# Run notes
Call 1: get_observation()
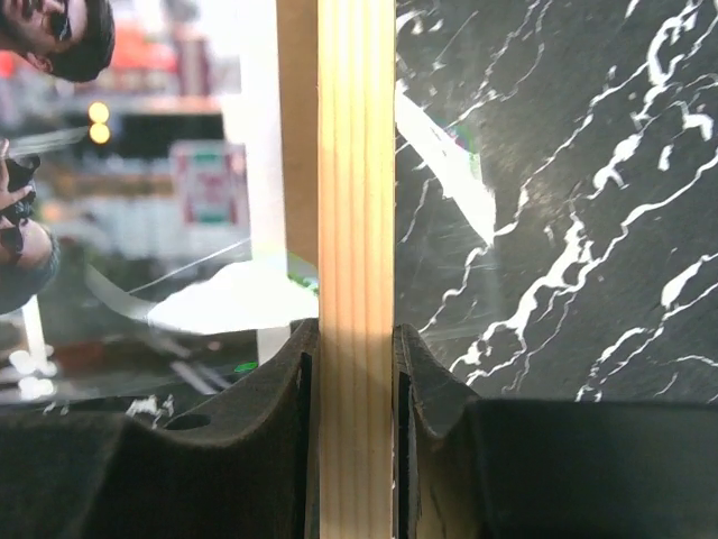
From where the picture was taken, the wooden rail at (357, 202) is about 12.9 centimetres away.
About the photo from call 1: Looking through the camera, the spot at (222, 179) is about 22.9 centimetres away.
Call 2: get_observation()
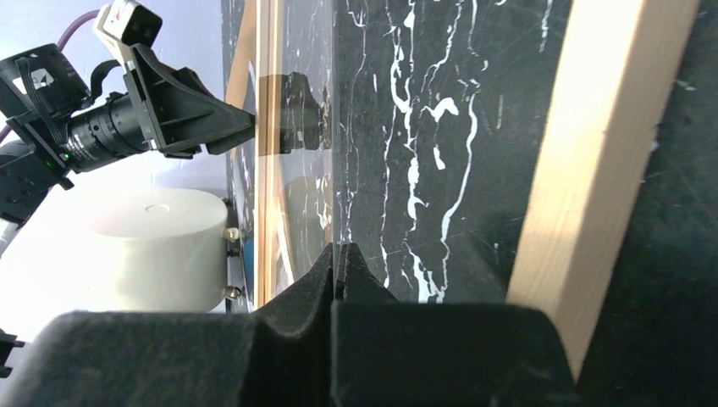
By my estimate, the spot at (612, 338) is 9.7 centimetres from the camera.
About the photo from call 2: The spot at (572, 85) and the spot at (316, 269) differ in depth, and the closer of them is the spot at (572, 85).
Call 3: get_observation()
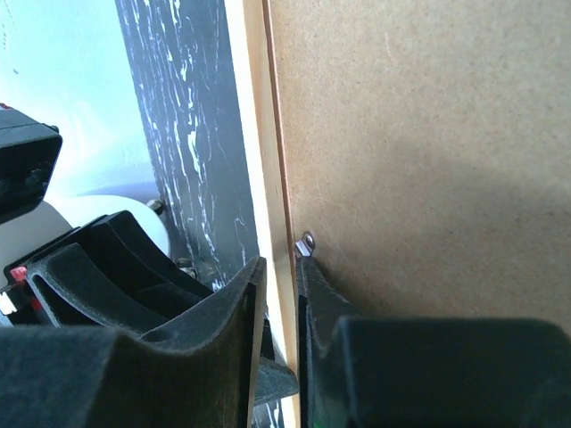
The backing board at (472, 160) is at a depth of 7.0 centimetres.
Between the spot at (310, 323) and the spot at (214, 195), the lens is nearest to the spot at (310, 323).
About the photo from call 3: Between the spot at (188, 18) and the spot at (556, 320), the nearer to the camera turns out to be the spot at (556, 320).
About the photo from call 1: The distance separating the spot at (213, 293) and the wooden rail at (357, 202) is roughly 13.9 centimetres.
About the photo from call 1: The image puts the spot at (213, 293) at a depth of 24.5 centimetres.
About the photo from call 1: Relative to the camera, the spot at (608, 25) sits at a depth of 20.7 centimetres.
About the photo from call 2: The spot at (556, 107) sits 8.5 centimetres from the camera.
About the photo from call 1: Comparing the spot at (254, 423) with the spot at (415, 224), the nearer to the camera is the spot at (254, 423).
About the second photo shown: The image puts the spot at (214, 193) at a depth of 81.5 centimetres.
